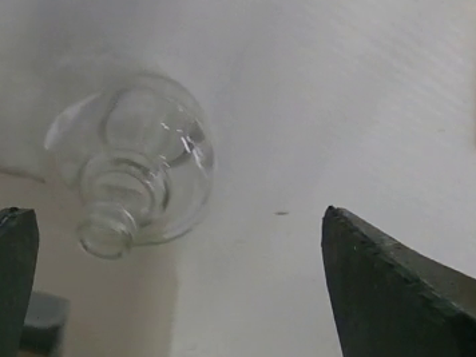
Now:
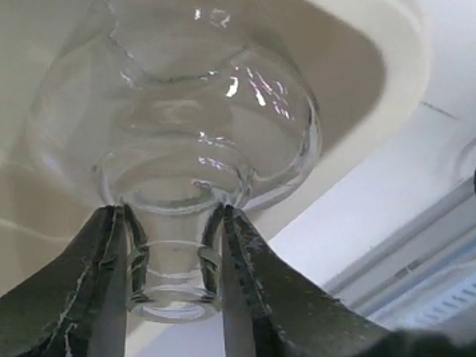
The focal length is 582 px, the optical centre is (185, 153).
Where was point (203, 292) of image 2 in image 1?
moved
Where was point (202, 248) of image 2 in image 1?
moved
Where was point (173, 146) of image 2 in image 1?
moved
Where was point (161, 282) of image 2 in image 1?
moved
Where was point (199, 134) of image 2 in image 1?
moved
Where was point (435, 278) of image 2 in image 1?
out of view
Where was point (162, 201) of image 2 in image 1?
moved
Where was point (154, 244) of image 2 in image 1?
moved
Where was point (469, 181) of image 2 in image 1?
out of view
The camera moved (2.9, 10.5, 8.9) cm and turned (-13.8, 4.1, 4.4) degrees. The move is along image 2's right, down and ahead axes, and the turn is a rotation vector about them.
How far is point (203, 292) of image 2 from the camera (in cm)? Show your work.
Same point in image 1: it moved, so can't triangulate
Depth by eye ≈ 13.3 cm
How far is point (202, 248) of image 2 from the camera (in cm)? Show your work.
Same point in image 1: it moved, so can't triangulate
Depth by eye ≈ 13.5 cm
